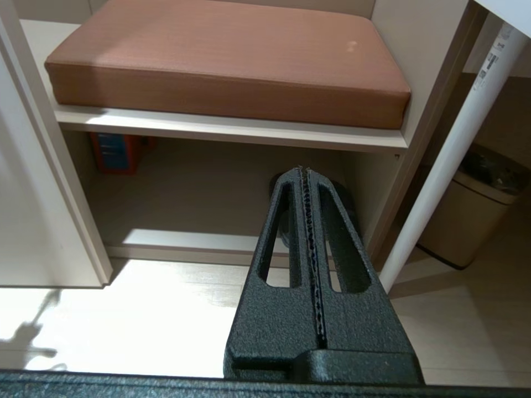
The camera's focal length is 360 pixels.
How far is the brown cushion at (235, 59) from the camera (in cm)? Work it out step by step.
Physical size ≈ 65.5 cm
Edge pixels: (59, 46), (399, 72)
Apparent size = √((399 - 59)² + (72 - 46)²) = 341 px
Depth = focal length · physical size / apparent size = 360 · 65.5 / 341 = 69.1 cm
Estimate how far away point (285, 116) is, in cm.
70.1
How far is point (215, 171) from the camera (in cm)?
112.4
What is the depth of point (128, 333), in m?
0.81
